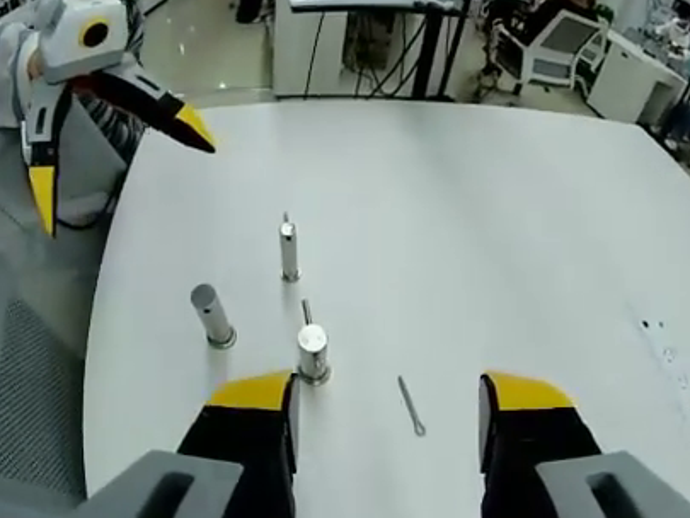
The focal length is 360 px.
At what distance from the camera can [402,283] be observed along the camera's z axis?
339 millimetres

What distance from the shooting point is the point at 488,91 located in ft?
6.898

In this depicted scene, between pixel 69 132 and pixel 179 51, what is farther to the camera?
pixel 179 51

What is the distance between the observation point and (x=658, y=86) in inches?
82.71

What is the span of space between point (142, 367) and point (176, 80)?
8.289 ft

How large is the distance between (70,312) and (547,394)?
15.72 inches

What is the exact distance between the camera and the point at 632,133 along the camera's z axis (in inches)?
26.50

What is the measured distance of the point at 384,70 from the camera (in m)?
2.288

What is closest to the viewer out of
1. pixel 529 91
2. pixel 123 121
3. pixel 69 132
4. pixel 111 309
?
pixel 111 309

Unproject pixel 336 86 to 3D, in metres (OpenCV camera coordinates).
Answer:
(-0.063, -1.052, 2.032)

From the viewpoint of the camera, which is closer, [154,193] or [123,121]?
[154,193]

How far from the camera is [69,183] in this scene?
0.314 meters

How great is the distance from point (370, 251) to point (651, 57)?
4.178m

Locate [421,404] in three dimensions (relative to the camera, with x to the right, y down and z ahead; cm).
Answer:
(5.9, 11.7, 26.8)

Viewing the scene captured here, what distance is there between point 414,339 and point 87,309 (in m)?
0.334

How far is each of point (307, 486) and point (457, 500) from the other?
11.0 cm

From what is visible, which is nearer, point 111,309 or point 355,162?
point 111,309

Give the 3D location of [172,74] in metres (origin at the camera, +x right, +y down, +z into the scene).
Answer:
(-1.305, -1.316, 2.198)

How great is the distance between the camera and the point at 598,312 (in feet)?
1.088

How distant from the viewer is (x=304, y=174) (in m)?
0.424

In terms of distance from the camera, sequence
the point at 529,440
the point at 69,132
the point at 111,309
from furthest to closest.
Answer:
the point at 69,132 > the point at 111,309 > the point at 529,440

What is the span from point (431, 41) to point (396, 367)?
702 mm

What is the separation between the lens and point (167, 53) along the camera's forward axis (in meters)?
2.451
